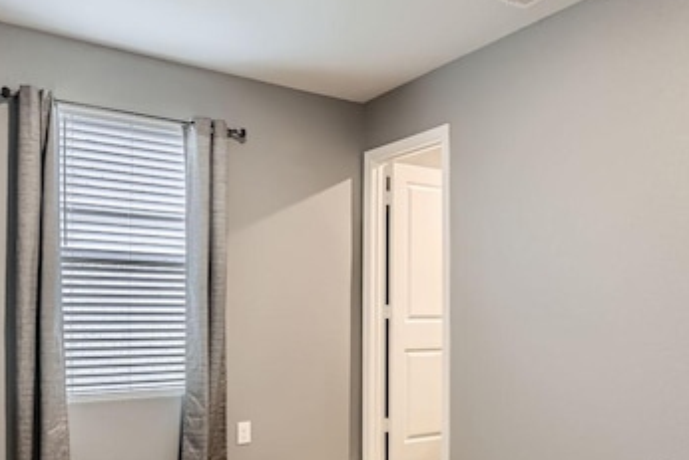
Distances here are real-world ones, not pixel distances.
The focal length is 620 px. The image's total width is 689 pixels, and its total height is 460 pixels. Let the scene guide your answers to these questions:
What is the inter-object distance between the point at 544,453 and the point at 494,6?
1948mm

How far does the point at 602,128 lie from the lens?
266 cm

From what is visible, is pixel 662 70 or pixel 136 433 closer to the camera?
pixel 662 70

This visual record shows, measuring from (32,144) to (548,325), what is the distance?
7.99ft

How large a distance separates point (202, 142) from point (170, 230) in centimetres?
49

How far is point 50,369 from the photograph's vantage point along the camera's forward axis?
8.61ft

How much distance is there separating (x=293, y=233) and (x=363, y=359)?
0.92m

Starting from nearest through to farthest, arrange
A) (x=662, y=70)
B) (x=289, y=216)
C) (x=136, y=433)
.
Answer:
(x=662, y=70), (x=136, y=433), (x=289, y=216)

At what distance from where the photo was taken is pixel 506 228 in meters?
3.04

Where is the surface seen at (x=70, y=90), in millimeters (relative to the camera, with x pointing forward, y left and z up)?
(2952, 1328, 667)

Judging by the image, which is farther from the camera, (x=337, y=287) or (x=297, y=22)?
(x=337, y=287)

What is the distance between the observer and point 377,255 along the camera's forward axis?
389cm

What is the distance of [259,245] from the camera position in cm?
350

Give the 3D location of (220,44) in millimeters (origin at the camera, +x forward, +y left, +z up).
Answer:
(3095, 623, 901)

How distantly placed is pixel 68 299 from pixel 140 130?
941 millimetres

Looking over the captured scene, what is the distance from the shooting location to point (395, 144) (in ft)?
12.3

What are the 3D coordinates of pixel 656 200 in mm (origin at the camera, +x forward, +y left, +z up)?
(2446, -1158, 100)

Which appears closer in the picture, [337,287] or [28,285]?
[28,285]

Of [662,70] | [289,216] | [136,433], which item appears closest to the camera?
[662,70]

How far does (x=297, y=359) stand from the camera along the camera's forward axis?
11.8ft

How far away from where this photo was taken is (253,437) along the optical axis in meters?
3.37

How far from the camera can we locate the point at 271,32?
2976 millimetres

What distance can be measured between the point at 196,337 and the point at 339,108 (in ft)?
5.60
